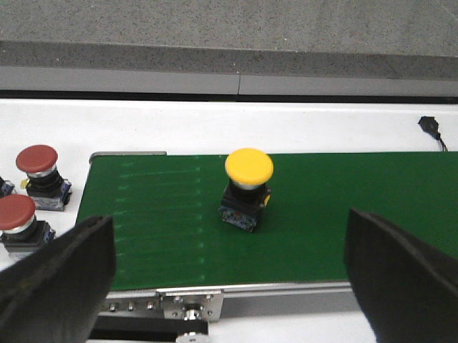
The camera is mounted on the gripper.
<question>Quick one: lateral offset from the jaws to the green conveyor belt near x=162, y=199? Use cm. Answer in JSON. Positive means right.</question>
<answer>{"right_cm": -6.2}</answer>
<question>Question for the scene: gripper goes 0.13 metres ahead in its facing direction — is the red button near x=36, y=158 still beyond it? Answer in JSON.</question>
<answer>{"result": true}</answer>
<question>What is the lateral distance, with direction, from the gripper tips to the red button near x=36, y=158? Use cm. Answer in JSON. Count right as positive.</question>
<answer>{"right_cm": -18.9}</answer>
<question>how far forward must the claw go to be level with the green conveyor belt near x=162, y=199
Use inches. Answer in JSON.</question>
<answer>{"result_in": 8.3}</answer>
